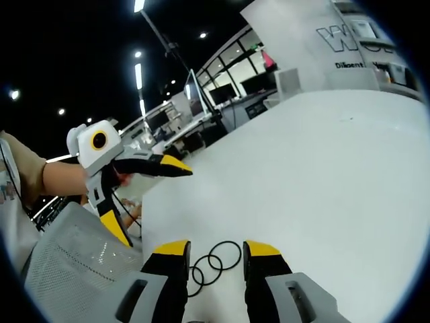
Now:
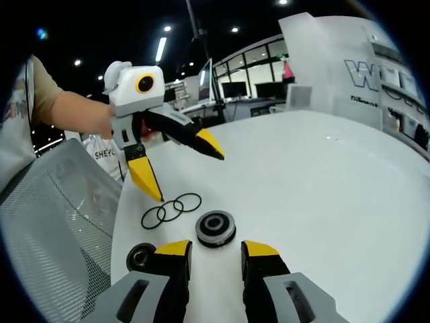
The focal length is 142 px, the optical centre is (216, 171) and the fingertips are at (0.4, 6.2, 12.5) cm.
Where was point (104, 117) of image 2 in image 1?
[82, 179]
